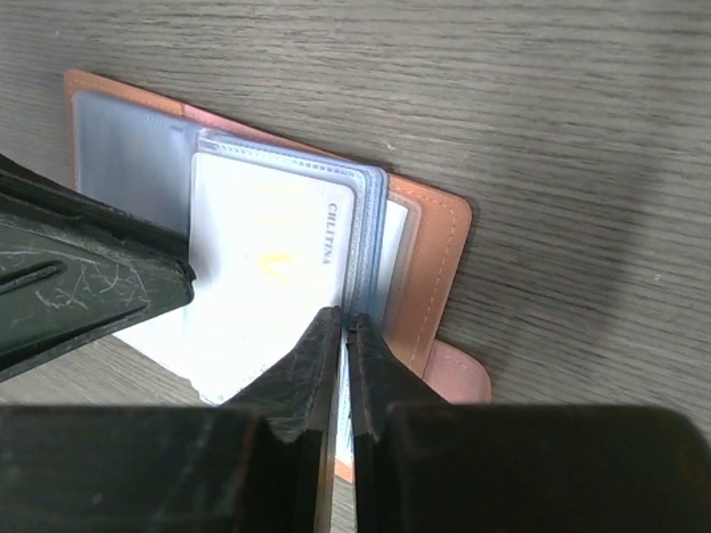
Depth reading at the card holder @ (431, 246)? (in metres) Number only.
=> 0.136
Depth reading at the spot at (382, 73)? (in metres) Number only.
=> 0.130
Depth reading at the spot at (521, 388)? (in metres) Number only.
=> 0.136
Depth reading at the spot at (211, 170)? (in metres) Number only.
=> 0.156
Depth reading at the spot at (134, 400)? (in metres) Number only.
=> 0.240
Depth reading at the spot at (16, 291)? (in metres) Number only.
=> 0.142
